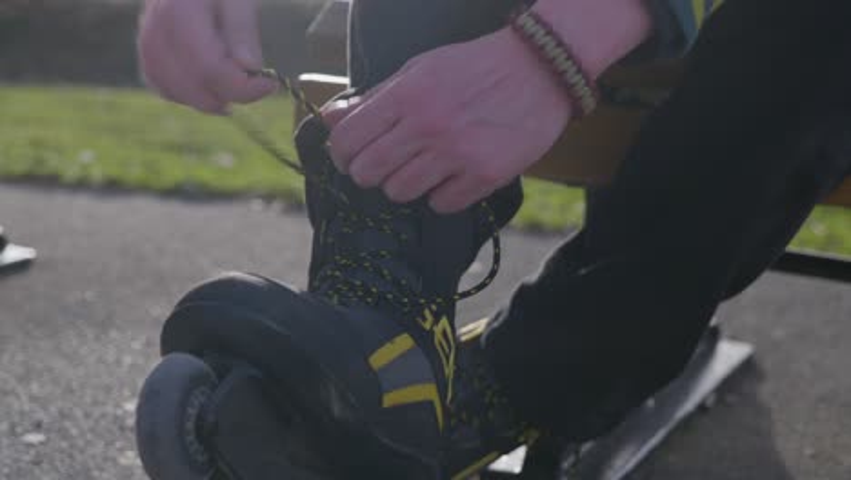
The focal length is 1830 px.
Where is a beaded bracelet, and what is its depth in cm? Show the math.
Position in the image: (557, 59)
Edges: (520, 11), (595, 106)
Apparent size = sqrt((595 - 520)**2 + (106 - 11)**2) = 121 px
Physical size ~ 7.0 cm
Distance = focal length * physical size / apparent size = 1830 * 7.0 / 121 = 105.9 cm
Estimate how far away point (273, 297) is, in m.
1.107
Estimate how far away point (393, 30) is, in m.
1.220
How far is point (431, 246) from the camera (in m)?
1.199
